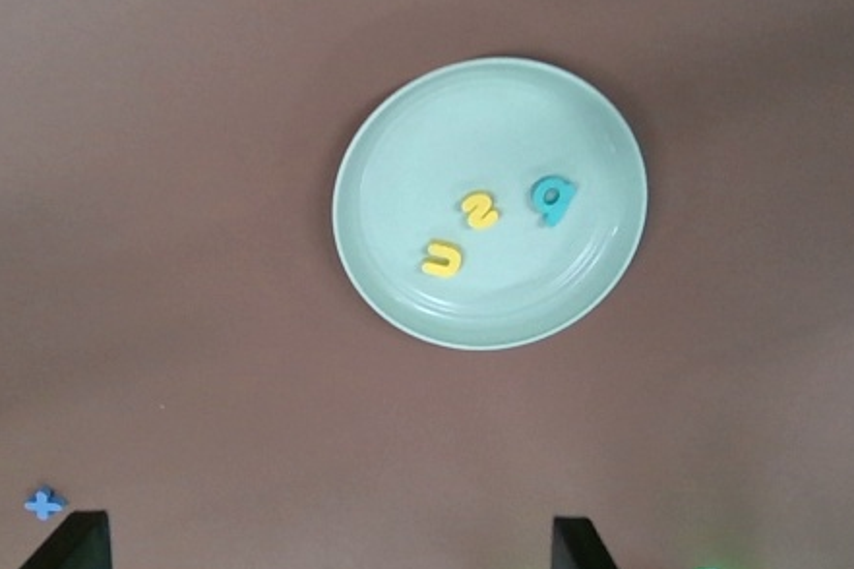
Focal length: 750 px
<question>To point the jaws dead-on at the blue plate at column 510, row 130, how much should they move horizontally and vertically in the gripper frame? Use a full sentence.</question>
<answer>The horizontal and vertical correction to target the blue plate is 9.0 cm to the right and 10.5 cm up.</answer>
